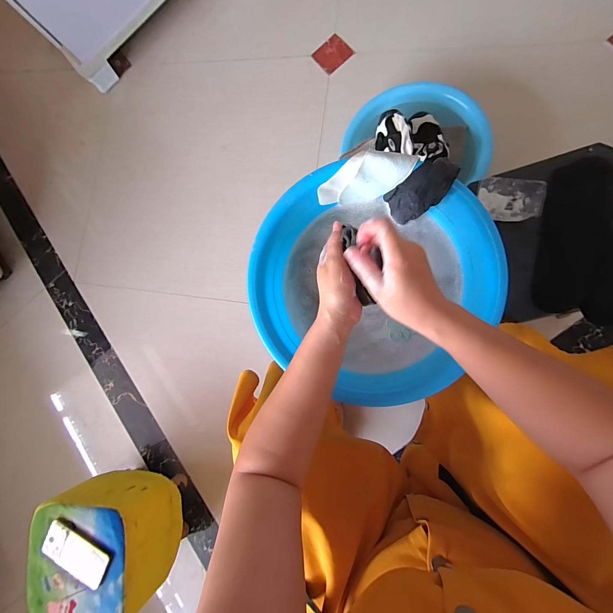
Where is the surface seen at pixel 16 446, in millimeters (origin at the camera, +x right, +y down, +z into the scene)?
(-1103, 533, 1171)

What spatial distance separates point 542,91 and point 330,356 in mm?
965

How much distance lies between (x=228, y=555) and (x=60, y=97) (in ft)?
5.143

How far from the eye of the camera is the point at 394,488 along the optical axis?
519 mm

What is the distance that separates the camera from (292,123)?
3.126 feet

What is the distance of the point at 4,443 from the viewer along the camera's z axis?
1144 mm

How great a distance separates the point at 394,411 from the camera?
82.8 centimetres

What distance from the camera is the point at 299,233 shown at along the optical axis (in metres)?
0.538

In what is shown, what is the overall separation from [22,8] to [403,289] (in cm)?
125.2

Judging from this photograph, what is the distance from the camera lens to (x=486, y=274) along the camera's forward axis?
430 mm

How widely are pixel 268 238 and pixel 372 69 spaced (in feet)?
2.502

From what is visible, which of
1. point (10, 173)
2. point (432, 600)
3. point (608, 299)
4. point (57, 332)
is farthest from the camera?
point (57, 332)

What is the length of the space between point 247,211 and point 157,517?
83.7 cm

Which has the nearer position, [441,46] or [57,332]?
[441,46]

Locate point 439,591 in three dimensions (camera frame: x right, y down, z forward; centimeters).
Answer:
(11.1, 23.8, 25.7)

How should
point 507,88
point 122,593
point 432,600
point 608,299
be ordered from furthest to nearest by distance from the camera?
point 507,88 → point 122,593 → point 608,299 → point 432,600

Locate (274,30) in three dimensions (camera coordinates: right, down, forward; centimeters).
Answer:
(-9.9, -86.0, 95.6)

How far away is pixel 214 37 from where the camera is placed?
1014 millimetres

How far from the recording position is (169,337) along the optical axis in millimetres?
949

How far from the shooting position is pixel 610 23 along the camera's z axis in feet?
2.518

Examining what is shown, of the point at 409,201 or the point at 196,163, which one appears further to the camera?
the point at 196,163

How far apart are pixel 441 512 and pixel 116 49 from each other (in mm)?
1552
